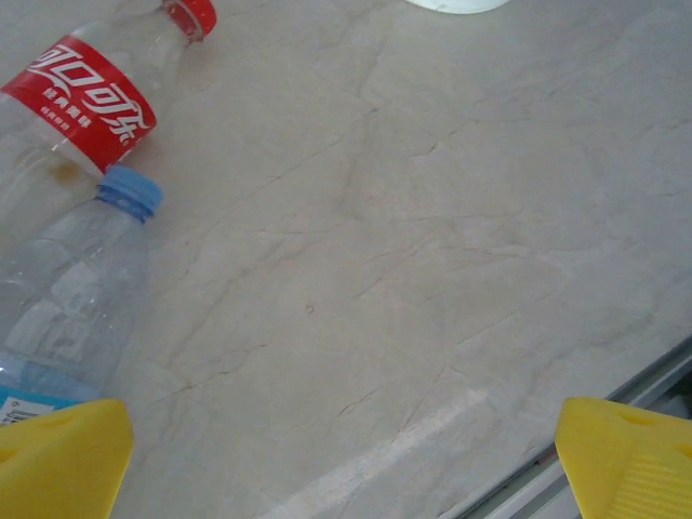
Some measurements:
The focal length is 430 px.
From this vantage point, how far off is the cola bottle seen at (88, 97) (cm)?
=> 21.3
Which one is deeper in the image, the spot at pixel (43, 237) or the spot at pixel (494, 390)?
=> spot at pixel (494, 390)
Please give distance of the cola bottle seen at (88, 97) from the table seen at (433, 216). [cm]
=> 23.1
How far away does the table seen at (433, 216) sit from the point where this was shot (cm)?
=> 32.1
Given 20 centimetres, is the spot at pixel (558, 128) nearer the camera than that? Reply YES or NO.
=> NO
